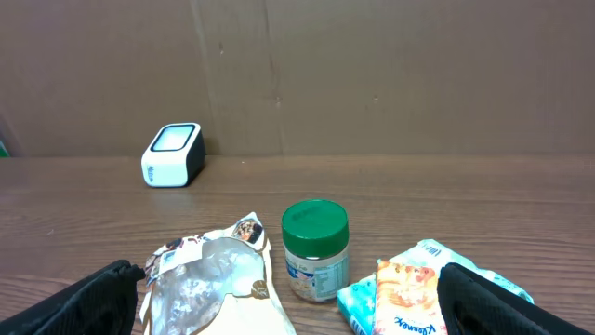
width across the green-lidded jar at 315,250: 6.1 centimeters
the green-lidded jar at 315,250 estimated length: 10.2 centimeters
dist the orange packet at 409,293 to the white barcode scanner at 174,154: 45.2 centimeters
